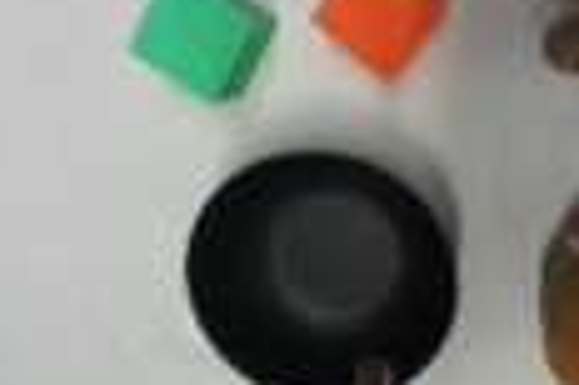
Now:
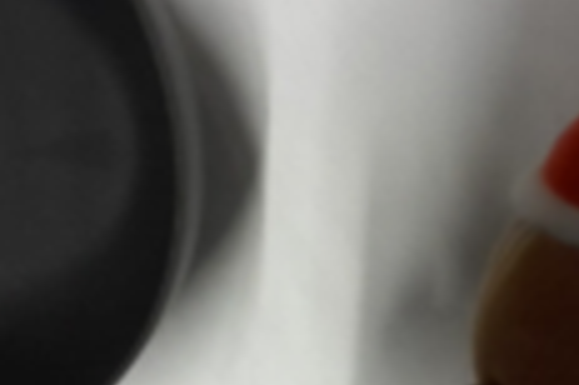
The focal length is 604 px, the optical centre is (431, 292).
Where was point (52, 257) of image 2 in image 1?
[358, 305]
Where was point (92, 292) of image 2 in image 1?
[378, 320]
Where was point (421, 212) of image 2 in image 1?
[522, 277]
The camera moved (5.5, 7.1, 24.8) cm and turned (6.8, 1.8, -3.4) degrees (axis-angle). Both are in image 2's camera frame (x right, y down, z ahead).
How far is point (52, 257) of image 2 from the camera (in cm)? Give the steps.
In image 1: (358, 305)
Lens distortion: small
Corrected for the turn = (358, 305) rotated by (-6.8, -1.8, 3.4) degrees = (335, 372)
Shift in x = 335 - 52 = 283 px
Pixels from centre = 335 - 431 = -96 px
Depth = (focal length × move right - pixels from centre × move ahead) / shift = (604 × 5.5 - (-96) × 24.8) / 283 = (3322 - (-2380.8)) / 283 = 5702.8 / 283 = 20.2 cm
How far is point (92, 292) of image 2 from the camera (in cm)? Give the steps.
In image 1: (378, 320)
Lens distortion: small
Corrected for the turn = (378, 320) rotated by (-6.8, -1.8, 3.4) degrees = (354, 389)
Shift in x = 354 - 92 = 262 px
Pixels from centre = 354 - 431 = -77 px
Depth = (focal length × move right - pixels from centre × move ahead) / shift = (604 × 5.5 - (-77) × 24.8) / 262 = (3322 - (-1909.6)) / 262 = 5231.6 / 262 = 20.0 cm
